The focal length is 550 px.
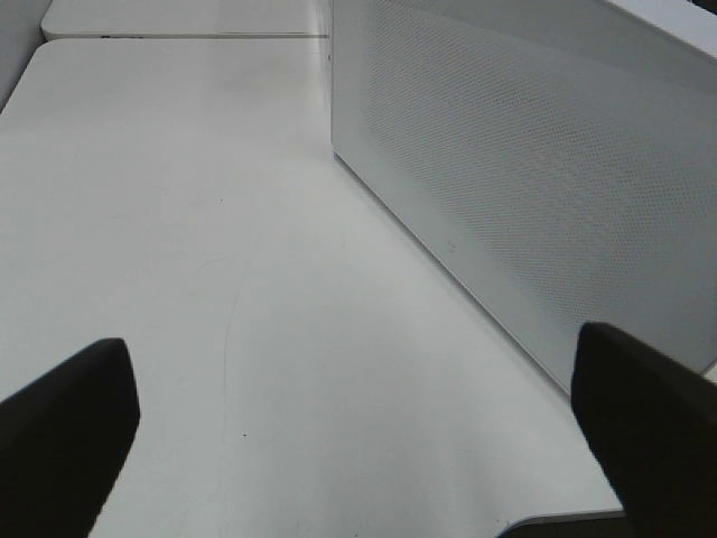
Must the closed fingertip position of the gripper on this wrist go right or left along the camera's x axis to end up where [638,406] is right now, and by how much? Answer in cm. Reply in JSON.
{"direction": "right", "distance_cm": 5.0}

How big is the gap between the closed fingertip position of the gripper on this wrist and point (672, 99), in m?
0.202

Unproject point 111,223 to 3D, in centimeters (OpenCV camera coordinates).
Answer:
(-21.1, -1.8, 48.0)

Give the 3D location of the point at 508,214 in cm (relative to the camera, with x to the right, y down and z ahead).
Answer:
(9.9, -1.9, 36.0)

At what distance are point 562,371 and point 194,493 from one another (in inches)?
9.89

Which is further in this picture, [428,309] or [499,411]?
[428,309]

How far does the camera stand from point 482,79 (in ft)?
1.086

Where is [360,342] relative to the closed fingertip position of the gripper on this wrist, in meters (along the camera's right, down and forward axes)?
(0.003, 0.041, 0.291)

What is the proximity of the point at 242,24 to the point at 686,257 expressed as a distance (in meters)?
0.606

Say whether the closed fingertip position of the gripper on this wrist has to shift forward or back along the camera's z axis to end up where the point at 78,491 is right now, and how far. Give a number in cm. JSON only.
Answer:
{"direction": "back", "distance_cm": 2.2}

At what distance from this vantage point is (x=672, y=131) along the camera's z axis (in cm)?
24.5

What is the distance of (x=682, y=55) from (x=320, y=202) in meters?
0.326

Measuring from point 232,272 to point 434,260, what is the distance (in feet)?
0.549

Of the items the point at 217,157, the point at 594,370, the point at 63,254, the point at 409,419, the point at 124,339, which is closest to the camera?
the point at 594,370

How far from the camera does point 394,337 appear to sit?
0.415m

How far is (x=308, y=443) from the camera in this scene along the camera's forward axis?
1.186 ft

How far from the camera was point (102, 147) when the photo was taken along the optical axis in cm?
54.4

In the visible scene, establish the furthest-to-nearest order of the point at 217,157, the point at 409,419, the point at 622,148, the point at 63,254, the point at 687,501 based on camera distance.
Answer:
1. the point at 217,157
2. the point at 63,254
3. the point at 409,419
4. the point at 622,148
5. the point at 687,501

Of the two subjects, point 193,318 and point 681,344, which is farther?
point 193,318

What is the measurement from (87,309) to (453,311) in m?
0.279

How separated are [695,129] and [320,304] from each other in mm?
277

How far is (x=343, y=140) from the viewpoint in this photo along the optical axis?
0.518m

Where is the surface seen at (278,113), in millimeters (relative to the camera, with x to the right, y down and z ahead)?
(-83, -139, 589)

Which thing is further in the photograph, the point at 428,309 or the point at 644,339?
the point at 428,309

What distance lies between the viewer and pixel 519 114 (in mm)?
317

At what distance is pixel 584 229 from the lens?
12.22 inches

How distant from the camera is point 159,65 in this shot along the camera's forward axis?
640 mm
